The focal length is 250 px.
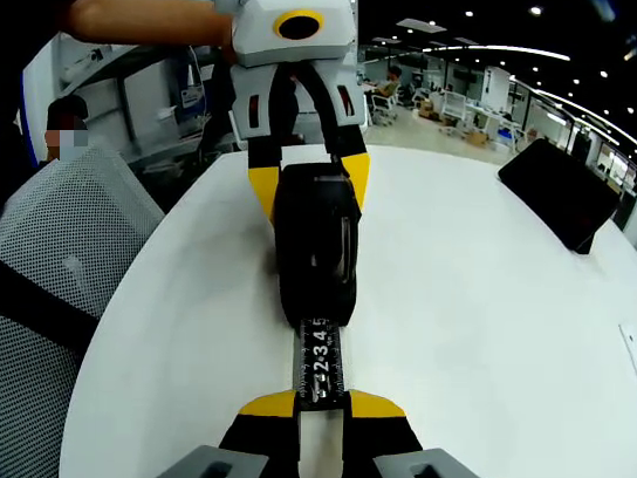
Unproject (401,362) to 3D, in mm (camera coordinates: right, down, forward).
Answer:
(52, 76, 135)

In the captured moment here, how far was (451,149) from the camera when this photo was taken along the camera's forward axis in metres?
2.841

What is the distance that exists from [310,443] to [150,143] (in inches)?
64.36

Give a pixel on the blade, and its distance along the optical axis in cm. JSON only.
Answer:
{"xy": [321, 363], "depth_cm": 12.1}

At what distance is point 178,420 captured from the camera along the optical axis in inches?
4.02

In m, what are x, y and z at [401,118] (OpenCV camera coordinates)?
(1.481, -2.244, 4.008)

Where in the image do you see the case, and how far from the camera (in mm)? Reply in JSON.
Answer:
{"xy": [315, 243], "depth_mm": 132}

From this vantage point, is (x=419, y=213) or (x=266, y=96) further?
(x=419, y=213)

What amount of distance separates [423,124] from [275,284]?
4.583m

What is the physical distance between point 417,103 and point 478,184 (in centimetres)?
523.8

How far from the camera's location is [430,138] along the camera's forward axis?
10.261 feet

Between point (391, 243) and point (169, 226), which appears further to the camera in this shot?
point (169, 226)

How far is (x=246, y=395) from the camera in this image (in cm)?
12.0

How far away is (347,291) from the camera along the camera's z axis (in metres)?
0.144

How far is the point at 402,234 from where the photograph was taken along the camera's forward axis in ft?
0.783

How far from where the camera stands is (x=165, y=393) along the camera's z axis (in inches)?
4.55

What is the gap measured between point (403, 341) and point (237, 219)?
0.217 metres

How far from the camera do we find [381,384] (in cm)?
12.4

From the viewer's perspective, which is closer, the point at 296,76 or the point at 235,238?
the point at 296,76
